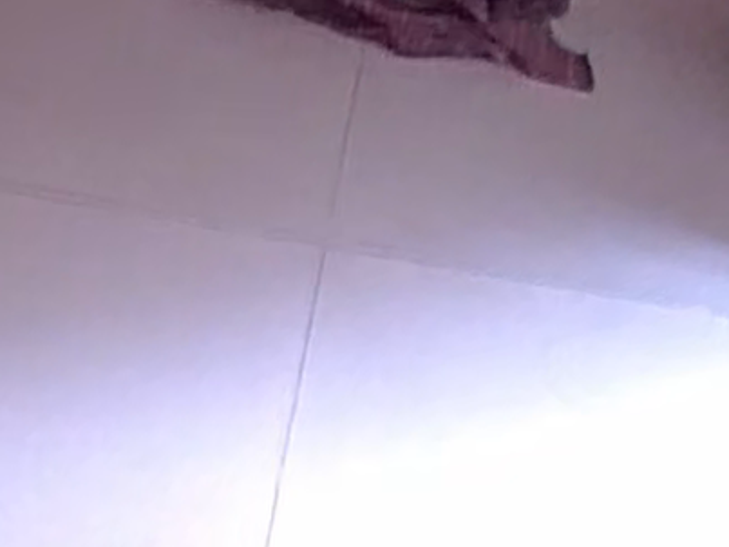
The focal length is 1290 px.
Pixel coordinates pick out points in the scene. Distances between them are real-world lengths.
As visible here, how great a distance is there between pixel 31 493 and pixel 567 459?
35.5 cm

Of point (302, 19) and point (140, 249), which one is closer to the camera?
point (140, 249)

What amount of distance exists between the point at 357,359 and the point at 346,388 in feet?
0.077

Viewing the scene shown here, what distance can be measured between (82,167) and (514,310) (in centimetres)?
34.7

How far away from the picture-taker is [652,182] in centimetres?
105.5

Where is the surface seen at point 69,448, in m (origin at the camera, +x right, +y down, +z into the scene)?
(-0.191, 0.113, 0.818)

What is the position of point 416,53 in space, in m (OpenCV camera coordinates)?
(0.044, -0.191, 1.135)

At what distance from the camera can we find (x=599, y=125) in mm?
1094

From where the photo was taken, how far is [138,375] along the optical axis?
858mm

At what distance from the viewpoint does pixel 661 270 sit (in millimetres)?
1009

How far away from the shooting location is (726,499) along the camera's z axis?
87.9 centimetres

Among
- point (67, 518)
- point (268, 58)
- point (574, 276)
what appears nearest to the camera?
point (67, 518)

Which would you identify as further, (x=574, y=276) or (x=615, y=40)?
(x=615, y=40)

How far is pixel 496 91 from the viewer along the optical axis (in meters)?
1.092

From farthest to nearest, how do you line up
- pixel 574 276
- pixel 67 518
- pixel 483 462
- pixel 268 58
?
pixel 268 58 > pixel 574 276 > pixel 483 462 > pixel 67 518

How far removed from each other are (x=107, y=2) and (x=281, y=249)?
38.9 cm

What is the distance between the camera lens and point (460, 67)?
1102 mm

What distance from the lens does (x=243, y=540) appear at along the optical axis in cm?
79.2

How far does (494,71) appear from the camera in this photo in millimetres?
1106

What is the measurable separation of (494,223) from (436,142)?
3.43 inches

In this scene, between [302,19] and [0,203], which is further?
[302,19]

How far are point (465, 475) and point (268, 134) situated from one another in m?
0.311

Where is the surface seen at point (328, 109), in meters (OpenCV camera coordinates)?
(-0.030, -0.128, 1.014)
